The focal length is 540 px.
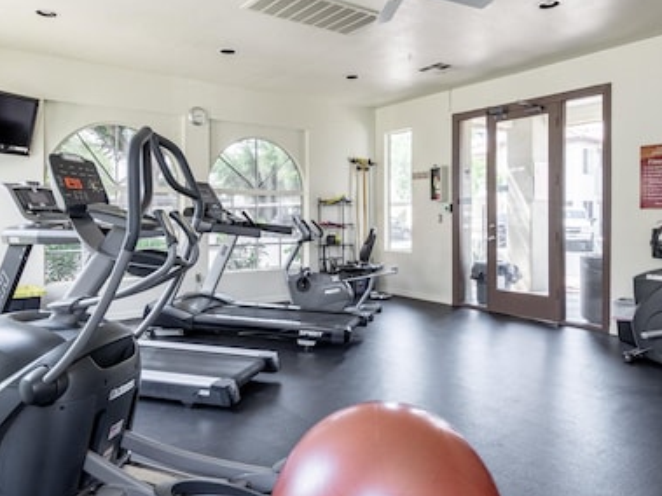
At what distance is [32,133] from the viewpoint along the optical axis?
5.50 meters

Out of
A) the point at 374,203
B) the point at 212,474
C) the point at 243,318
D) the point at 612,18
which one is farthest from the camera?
the point at 374,203

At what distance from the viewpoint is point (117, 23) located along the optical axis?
4728 mm

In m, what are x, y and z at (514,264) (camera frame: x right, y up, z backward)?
(2.29, -0.19, -6.75)

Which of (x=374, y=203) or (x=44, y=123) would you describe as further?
(x=374, y=203)

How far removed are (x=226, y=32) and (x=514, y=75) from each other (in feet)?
11.8

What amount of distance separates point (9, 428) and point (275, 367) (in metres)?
2.54

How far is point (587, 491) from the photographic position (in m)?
2.59

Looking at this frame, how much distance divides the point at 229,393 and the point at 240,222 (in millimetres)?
1393

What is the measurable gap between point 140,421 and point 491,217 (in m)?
4.98

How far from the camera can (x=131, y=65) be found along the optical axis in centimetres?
613

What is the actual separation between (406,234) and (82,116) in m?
4.75

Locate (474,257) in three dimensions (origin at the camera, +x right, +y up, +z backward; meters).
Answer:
(1.95, -0.11, -7.34)

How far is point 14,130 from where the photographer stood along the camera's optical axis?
17.5ft

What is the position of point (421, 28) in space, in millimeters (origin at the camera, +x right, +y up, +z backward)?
(847, 2046, -4893)

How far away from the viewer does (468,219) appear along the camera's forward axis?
735cm

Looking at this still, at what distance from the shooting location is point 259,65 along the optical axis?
20.0ft

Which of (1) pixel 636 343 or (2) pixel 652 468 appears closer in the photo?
(2) pixel 652 468

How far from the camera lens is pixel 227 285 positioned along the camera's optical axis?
7291 mm

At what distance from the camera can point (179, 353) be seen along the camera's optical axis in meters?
4.38

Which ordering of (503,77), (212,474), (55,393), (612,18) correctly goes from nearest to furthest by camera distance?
1. (55,393)
2. (212,474)
3. (612,18)
4. (503,77)

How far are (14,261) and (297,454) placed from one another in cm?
209

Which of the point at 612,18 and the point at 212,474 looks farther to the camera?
the point at 612,18
